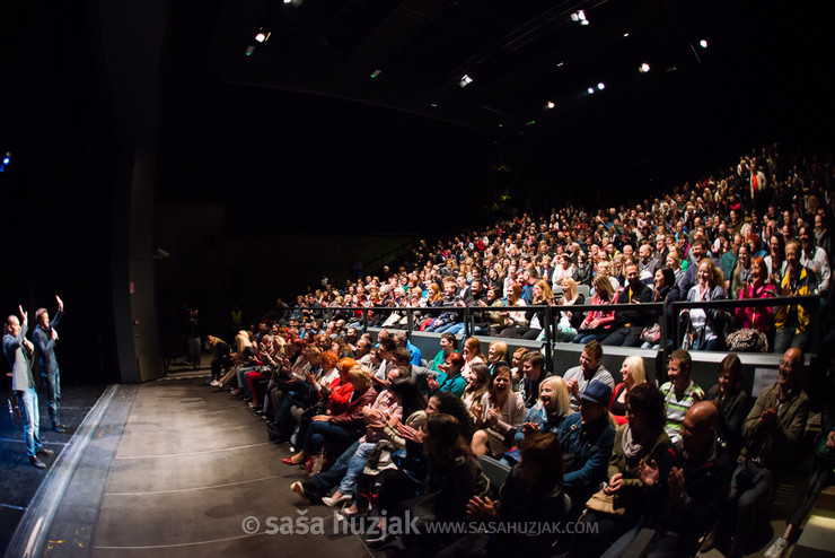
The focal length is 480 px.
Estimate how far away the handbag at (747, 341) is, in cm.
334.4
